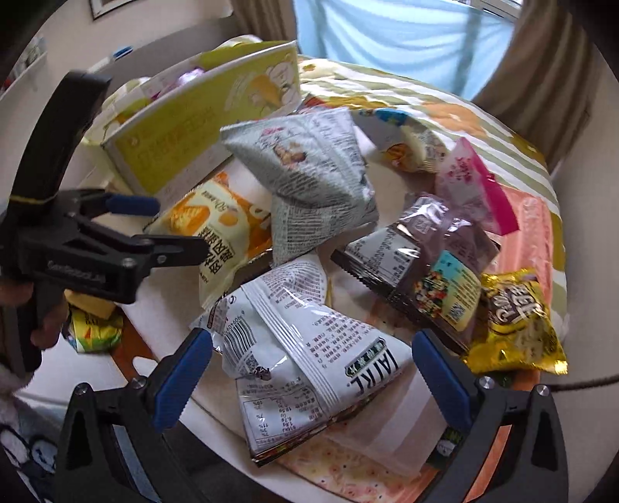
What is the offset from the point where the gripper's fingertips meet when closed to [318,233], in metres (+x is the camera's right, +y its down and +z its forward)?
(0.006, -0.058, 0.037)

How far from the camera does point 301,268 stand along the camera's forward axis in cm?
15.4

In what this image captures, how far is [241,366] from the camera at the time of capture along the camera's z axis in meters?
0.115

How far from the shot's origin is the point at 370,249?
0.531 feet

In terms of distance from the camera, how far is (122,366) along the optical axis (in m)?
0.698

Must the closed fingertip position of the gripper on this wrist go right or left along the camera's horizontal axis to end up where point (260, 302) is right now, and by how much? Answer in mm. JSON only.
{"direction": "left", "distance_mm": 28}

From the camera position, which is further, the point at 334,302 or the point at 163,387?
the point at 334,302

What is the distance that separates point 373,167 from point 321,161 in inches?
5.64

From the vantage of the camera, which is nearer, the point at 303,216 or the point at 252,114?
the point at 303,216

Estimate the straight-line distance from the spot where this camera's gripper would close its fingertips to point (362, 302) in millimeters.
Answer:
76

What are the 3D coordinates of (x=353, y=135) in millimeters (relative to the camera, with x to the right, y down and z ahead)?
(37, -108, 175)

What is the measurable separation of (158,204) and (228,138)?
0.339 ft

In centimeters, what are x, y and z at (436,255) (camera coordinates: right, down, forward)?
(8.6, -0.6, 14.3)

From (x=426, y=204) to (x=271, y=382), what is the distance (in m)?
0.162

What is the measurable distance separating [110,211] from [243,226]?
11.7 cm

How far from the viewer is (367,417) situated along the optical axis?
137 millimetres

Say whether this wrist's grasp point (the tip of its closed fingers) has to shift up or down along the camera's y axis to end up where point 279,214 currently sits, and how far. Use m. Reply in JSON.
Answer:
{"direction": "up", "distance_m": 0.071}

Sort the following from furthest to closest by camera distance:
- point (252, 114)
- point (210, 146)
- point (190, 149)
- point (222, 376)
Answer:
point (252, 114)
point (210, 146)
point (190, 149)
point (222, 376)

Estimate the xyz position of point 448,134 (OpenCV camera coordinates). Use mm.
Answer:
(472, -438, 610)

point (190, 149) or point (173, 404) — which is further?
point (190, 149)

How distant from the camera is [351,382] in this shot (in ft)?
0.354

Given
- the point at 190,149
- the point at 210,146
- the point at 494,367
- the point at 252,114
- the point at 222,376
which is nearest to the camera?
the point at 494,367

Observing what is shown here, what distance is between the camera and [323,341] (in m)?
0.116

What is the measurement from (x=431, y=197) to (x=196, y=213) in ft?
0.631

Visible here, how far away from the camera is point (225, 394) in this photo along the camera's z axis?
156mm

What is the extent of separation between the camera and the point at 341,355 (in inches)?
4.44

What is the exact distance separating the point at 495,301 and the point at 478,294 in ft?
0.048
